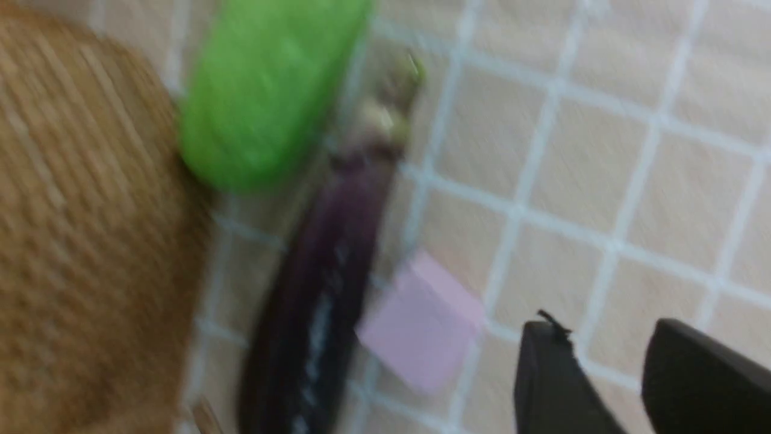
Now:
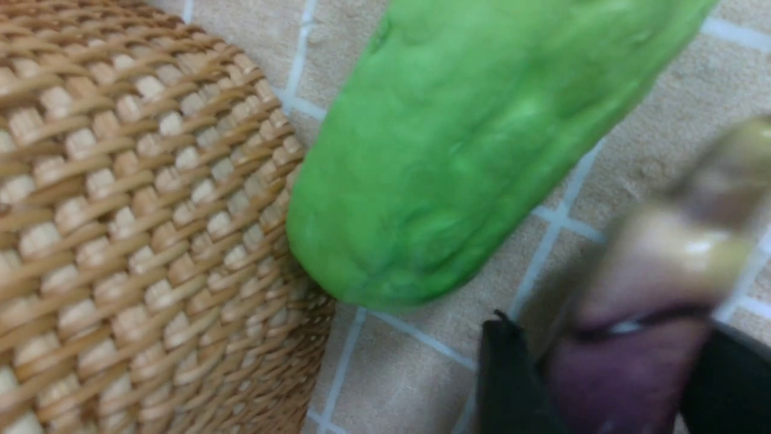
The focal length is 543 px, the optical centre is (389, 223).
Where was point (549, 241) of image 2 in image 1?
hidden
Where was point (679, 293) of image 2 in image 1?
[384, 151]
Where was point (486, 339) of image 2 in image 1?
on the gripper
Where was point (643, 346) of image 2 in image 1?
[372, 177]
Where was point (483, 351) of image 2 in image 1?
on the gripper
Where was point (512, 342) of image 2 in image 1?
on the gripper
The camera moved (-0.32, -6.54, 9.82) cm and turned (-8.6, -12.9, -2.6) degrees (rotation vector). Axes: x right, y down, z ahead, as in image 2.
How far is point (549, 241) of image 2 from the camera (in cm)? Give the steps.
In image 1: hidden, so can't triangulate
Depth by eye: about 13.1 cm
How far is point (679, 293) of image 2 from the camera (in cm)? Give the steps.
In image 1: (384, 151)
Lens distortion: small
Without the rotation = (384, 151) rotated by (8.6, 12.9, 2.6) degrees = (516, 65)
Shift in y = 65 - 293 = -228 px
Pixels from centre = 65 - 223 = -158 px
Depth = (focal length * move down - pixels from centre * move ahead) / shift = (543 * (-6.54) - (-158) * 9.82) / (-228) = (-3551.22 - (-1551.56)) / (-228) = -1999.66 / (-228) = 8.8 cm
